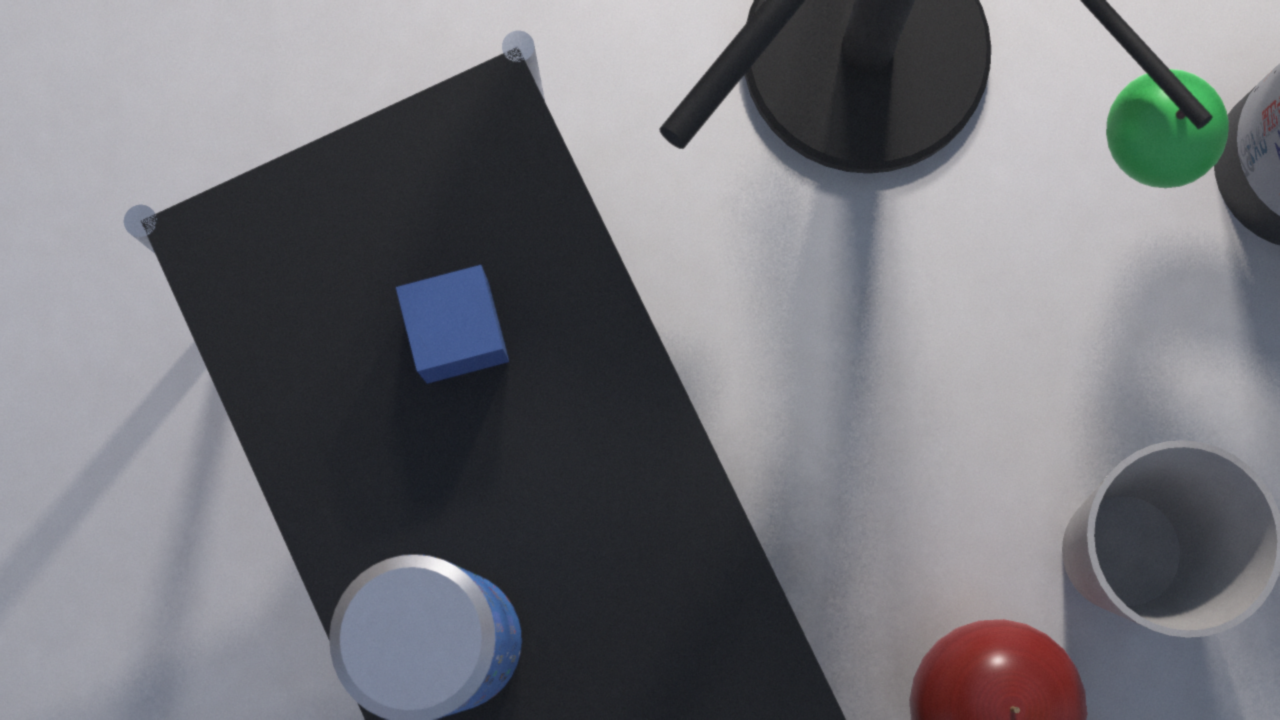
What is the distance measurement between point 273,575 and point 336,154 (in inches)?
10.12

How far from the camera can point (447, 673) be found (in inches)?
24.01

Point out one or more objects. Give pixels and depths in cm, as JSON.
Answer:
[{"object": "cup", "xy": [1176, 540], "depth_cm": 93.6}, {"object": "ball", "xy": [1163, 135], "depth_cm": 67.8}]

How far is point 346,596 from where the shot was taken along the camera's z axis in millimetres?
616

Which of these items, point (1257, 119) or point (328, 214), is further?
point (1257, 119)

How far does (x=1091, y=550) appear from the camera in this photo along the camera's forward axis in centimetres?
82.8

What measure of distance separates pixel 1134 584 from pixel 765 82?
0.305 metres

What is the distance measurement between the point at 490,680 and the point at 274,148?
1.363ft

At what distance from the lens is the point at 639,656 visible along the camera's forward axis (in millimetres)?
743

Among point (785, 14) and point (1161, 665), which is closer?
point (785, 14)

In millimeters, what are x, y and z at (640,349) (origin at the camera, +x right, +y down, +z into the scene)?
(0, -4, 761)

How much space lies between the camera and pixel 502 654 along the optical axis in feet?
2.135

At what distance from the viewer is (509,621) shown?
0.688m

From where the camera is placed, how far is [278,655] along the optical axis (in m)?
0.934

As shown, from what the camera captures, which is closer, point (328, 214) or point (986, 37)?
point (328, 214)

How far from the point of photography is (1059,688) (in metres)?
0.862

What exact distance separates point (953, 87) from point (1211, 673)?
1.024 feet

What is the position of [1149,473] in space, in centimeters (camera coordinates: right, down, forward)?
(23.4, 5.2, 88.7)
